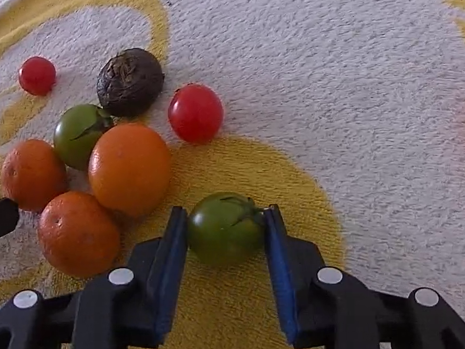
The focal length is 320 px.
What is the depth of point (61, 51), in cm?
22.6
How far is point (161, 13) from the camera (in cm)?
21.5
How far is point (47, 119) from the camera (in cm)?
19.3
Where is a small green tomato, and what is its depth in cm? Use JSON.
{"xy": [225, 230], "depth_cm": 10.5}
